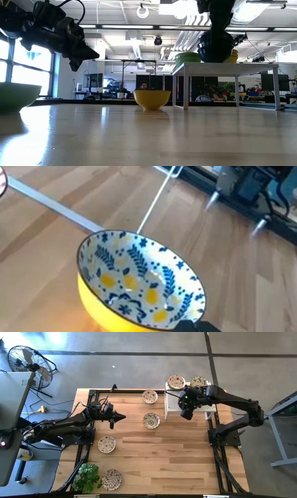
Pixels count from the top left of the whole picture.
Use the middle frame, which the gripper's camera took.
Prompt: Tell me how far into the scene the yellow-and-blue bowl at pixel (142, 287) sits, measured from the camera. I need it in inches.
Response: approx. 13.7 inches

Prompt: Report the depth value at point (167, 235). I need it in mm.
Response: approx. 490 millimeters

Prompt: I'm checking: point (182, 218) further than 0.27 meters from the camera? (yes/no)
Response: yes

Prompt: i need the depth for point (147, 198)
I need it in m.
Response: approx. 0.556 meters

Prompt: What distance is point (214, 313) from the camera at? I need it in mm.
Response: approx. 394 millimeters

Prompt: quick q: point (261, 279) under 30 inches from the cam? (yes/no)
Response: yes

